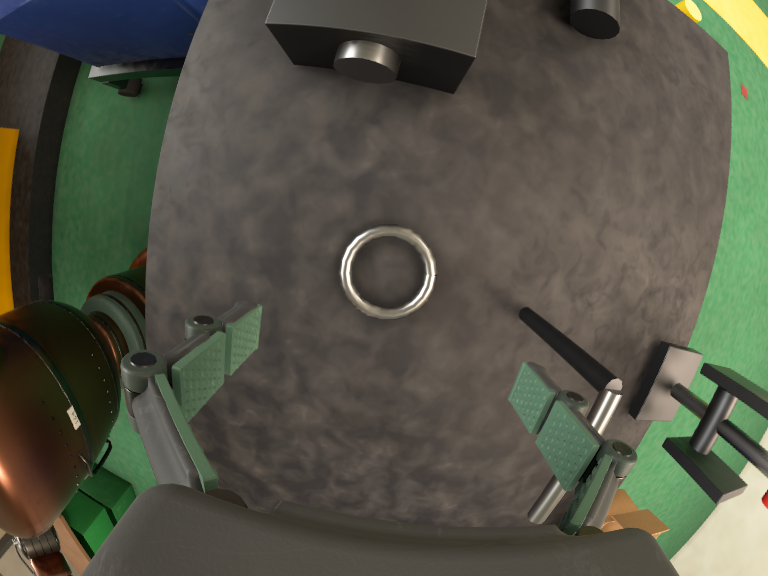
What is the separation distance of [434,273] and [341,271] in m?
0.107

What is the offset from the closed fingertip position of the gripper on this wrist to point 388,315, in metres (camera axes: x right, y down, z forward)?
(0.001, -0.003, 0.228)

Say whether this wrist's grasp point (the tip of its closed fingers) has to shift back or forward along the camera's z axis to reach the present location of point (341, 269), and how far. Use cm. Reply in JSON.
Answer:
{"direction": "forward", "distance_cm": 21.7}

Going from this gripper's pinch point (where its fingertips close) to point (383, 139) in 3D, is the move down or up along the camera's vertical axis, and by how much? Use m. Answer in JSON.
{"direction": "up", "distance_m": 0.207}

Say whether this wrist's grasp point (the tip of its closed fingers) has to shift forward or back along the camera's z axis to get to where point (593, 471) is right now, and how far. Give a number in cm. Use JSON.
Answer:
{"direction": "back", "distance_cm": 8.2}

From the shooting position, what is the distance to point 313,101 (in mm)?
351

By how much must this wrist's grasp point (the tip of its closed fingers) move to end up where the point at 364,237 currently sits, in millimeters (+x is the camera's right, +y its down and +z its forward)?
(-26, -92, 207)

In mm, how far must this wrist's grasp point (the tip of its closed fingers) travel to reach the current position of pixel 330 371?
285

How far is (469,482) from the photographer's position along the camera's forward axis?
1.572 feet

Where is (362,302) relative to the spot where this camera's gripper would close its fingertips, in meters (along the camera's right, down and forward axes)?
(-0.029, -0.018, 0.226)

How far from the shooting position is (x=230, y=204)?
1.250ft

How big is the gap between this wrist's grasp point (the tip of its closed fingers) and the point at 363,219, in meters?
0.248

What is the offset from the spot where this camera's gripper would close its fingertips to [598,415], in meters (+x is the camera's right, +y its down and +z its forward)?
(0.165, 0.065, 0.047)

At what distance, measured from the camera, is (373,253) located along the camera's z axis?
1.293 ft

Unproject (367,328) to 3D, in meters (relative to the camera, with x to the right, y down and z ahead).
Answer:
(-0.021, 0.051, 0.416)

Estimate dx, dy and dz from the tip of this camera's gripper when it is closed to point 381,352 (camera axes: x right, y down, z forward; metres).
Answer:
(-0.007, 0.047, 0.257)

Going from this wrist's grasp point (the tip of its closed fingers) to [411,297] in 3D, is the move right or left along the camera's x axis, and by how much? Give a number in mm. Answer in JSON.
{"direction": "right", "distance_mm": 29}

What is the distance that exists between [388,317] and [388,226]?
4.20 inches

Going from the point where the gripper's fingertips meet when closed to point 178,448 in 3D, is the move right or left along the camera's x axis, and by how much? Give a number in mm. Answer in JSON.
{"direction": "left", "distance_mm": 51}

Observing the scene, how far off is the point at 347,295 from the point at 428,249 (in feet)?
0.354
